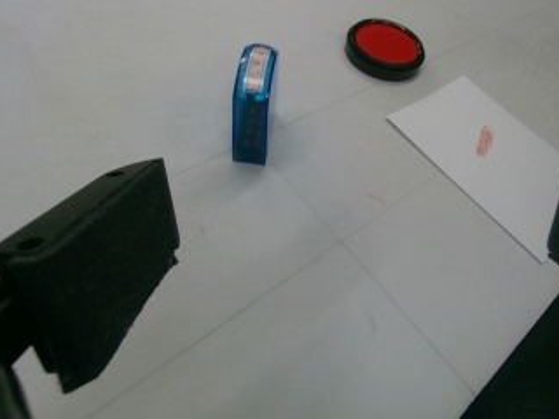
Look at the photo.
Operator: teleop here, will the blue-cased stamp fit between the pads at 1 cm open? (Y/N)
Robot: N.
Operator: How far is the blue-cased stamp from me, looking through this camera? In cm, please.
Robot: 20.3
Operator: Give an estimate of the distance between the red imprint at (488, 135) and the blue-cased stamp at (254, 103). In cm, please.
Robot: 19.1
